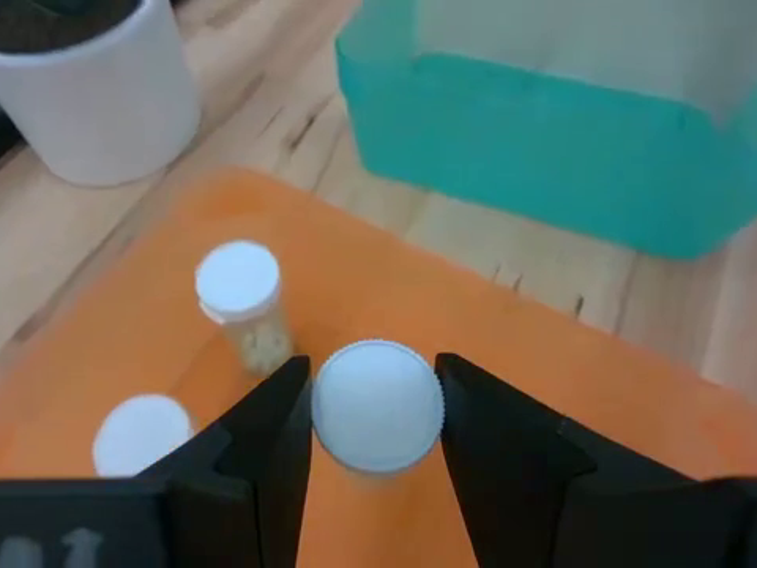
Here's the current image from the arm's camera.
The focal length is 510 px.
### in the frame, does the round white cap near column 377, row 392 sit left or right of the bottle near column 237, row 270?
right

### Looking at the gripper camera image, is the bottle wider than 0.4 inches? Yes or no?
yes

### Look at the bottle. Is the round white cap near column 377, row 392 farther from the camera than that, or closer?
closer

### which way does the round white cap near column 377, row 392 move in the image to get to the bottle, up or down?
up

